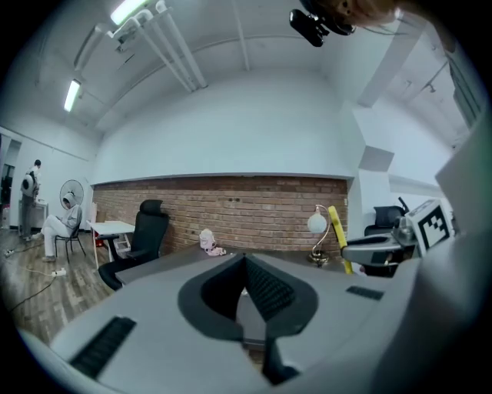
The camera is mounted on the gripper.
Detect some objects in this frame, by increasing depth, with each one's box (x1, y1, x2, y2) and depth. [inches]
pink plush toy: [199, 229, 226, 256], 35.0 in
black office chair: [98, 200, 169, 290], 40.4 in

